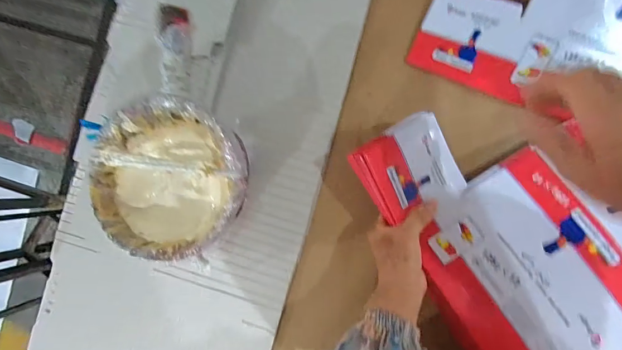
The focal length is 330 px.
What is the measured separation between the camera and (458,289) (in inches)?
14.42

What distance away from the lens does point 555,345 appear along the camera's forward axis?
1.146ft

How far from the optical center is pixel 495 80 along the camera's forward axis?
43.0 centimetres

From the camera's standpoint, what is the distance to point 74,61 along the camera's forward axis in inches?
49.64

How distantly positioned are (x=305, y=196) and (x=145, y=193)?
21.5 centimetres

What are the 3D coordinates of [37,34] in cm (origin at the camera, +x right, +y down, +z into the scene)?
(-99.8, -51.1, 123.6)

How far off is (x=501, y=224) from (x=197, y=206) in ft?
1.272

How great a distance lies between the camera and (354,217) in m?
0.465

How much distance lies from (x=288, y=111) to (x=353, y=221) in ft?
0.604

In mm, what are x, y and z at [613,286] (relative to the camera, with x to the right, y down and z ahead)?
(348, 128, 363)

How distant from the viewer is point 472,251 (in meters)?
0.385

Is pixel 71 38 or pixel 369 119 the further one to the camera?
pixel 71 38

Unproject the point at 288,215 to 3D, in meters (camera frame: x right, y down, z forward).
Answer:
(-0.032, 0.059, 0.471)

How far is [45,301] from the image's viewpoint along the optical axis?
509mm

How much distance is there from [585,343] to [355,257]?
0.275m

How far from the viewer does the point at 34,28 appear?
1230mm

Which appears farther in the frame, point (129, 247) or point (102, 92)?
point (102, 92)

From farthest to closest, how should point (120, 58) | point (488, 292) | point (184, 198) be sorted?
point (120, 58)
point (184, 198)
point (488, 292)

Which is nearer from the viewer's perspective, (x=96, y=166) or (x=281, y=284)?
(x=96, y=166)

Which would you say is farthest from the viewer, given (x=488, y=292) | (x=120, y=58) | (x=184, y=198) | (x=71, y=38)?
(x=71, y=38)

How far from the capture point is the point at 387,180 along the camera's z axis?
15.20 inches

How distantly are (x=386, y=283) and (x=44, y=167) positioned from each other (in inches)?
57.08

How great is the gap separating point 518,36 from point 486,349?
1.247 ft
